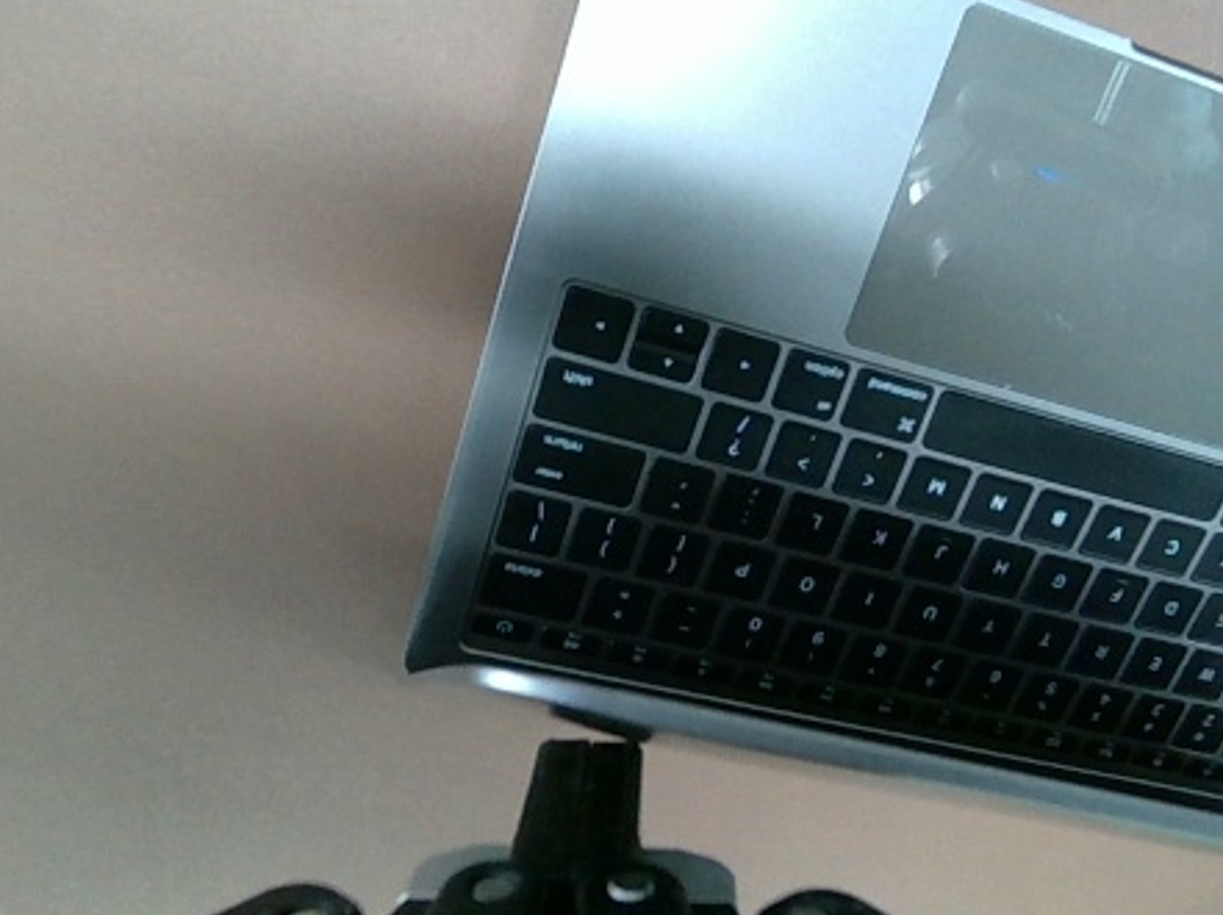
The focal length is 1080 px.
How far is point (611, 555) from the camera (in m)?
0.282
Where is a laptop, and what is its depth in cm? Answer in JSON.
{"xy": [994, 400], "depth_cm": 27.9}
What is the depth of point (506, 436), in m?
0.268
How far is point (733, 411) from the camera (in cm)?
27.1
